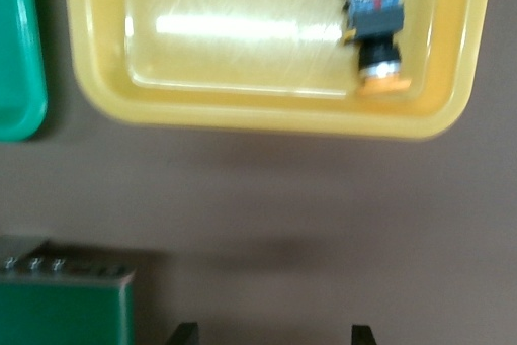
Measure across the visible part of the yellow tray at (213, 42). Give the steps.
True size ≈ 26.5 cm
Edge pixels: (73, 47), (478, 47)
Apparent size = 478 − 73 = 405 px
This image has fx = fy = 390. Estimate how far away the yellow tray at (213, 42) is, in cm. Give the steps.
Depth = focal length × true size ÷ apparent size = 390 × 26.5 ÷ 405 = 25.5 cm
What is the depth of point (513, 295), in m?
0.351
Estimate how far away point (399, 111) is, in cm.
28.3
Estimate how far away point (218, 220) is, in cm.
31.2
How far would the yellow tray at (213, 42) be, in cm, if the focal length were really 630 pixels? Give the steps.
Depth = focal length × true size ÷ apparent size = 630 × 26.5 ÷ 405 = 41.2 cm
